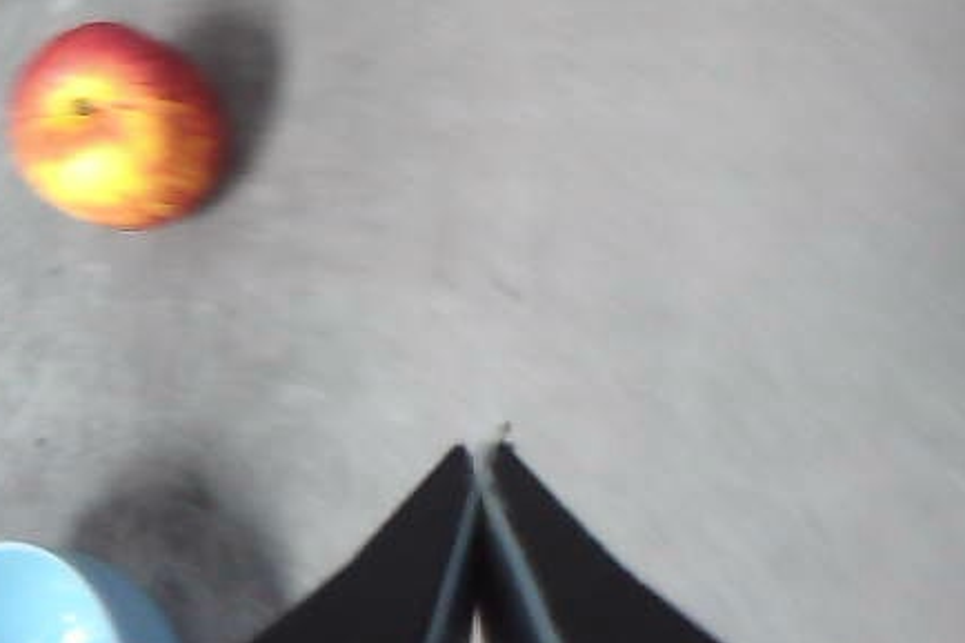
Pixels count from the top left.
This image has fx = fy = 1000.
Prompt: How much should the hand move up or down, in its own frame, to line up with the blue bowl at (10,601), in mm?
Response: Move the gripper 173 millimetres down.

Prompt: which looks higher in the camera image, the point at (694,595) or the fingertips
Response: The fingertips are higher in the camera image.

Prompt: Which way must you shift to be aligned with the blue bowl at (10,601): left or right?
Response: Hmm, left.

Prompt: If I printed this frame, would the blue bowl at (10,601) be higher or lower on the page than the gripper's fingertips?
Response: In the frame, the blue bowl at (10,601) appears lower than the gripper's fingertips.

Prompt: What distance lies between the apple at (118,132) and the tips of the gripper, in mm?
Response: About 266 millimetres from the apple at (118,132).

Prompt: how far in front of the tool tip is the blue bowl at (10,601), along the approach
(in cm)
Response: Still 18.6 centimetres.

